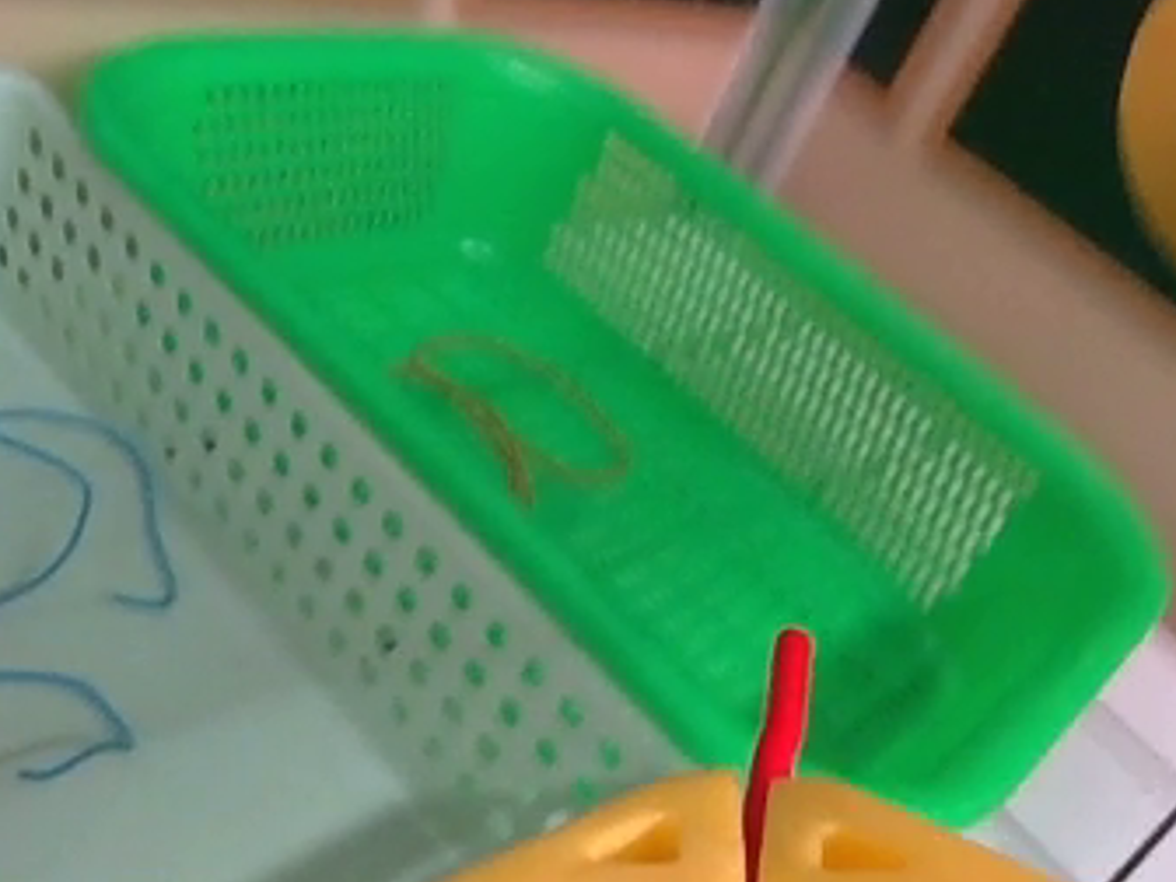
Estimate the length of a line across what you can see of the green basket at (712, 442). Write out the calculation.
True size ≈ 36.9 cm
Edge pixels: (205, 37), (1049, 741)
Size in the image = √((1049 - 205)² + (741 - 37)²) = 1099 px
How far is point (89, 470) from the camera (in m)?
0.43
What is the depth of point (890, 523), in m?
0.57
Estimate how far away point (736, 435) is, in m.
0.60
